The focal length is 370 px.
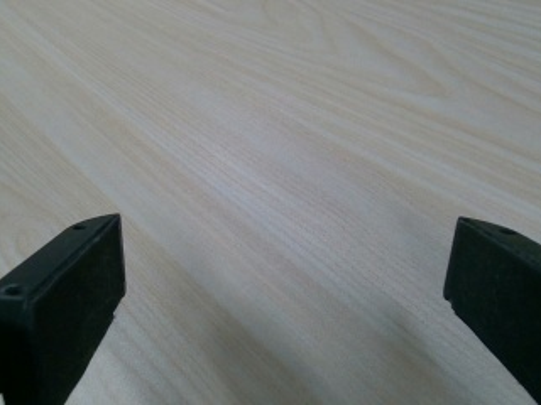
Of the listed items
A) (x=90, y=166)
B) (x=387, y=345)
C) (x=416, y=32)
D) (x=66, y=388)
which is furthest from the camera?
(x=416, y=32)

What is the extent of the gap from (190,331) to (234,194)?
2.14 inches

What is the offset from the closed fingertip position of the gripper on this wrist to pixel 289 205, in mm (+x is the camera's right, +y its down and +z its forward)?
(5, -5, 30)

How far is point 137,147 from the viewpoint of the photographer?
0.164 metres

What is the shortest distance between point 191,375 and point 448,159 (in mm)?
124

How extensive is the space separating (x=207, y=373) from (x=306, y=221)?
0.062m

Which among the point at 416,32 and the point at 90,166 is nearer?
the point at 90,166

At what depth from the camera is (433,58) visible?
0.584 feet

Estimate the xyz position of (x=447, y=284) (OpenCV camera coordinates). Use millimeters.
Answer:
(44, 20, 94)

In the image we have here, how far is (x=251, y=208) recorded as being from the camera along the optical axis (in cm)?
14.4

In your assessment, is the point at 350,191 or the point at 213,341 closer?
the point at 213,341

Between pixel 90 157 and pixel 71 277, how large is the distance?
0.112 meters

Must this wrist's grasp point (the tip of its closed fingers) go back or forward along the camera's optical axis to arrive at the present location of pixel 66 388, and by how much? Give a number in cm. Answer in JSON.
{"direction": "back", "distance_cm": 4.8}

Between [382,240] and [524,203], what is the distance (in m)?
0.053

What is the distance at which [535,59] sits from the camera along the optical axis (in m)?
0.172

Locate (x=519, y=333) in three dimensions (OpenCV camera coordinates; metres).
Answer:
(0.047, 0.025, 0.071)

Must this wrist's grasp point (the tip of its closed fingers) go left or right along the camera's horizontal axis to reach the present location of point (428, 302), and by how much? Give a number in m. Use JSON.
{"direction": "right", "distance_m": 0.049}

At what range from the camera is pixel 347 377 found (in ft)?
0.366

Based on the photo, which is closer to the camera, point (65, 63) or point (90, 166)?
point (90, 166)

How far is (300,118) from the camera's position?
165mm

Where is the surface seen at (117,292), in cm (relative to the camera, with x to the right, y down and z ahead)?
(-3.7, 2.2, 8.6)

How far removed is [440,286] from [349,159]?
0.191 feet

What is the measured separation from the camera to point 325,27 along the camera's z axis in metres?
0.196

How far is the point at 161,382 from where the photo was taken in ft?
0.373

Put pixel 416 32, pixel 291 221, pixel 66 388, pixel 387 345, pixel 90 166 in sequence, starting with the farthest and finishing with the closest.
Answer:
1. pixel 416 32
2. pixel 90 166
3. pixel 291 221
4. pixel 387 345
5. pixel 66 388

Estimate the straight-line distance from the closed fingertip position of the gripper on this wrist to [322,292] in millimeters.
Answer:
31

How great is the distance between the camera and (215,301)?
0.412 ft
